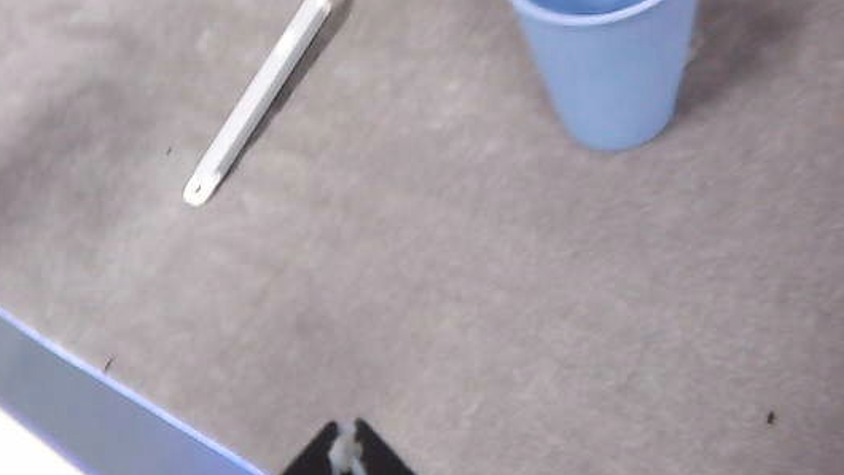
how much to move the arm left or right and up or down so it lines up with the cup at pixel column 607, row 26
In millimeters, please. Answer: right: 103 mm, up: 70 mm
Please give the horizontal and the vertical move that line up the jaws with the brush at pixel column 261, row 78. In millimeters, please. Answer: left: 55 mm, up: 37 mm
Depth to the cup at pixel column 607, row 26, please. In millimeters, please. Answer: about 283 mm
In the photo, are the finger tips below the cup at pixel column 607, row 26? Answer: yes
